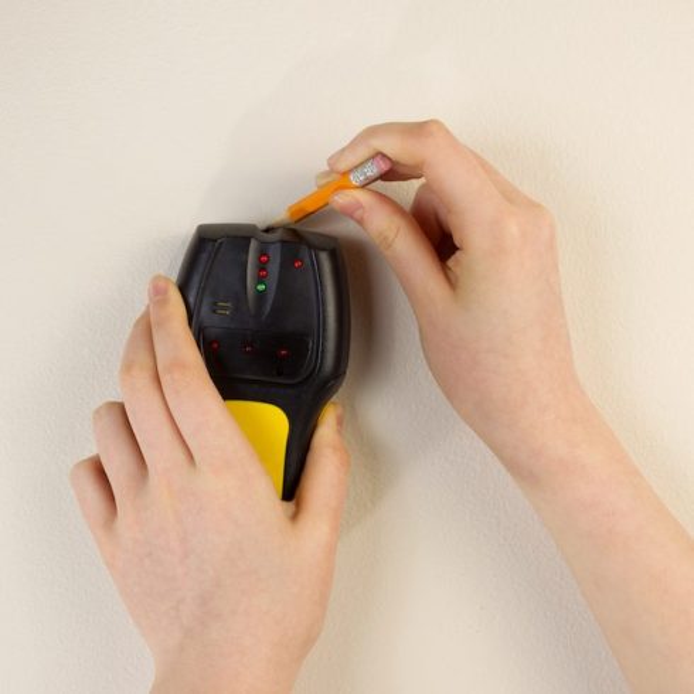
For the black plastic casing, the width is 61 millimeters.
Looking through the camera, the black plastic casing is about 522 millimeters away.
